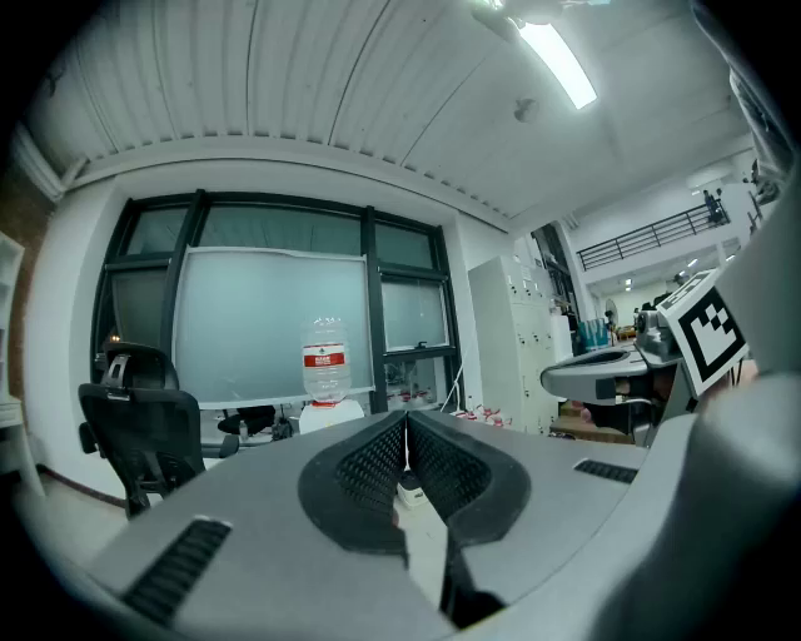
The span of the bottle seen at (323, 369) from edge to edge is 8.1 in.
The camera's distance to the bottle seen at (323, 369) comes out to 30.9 in.
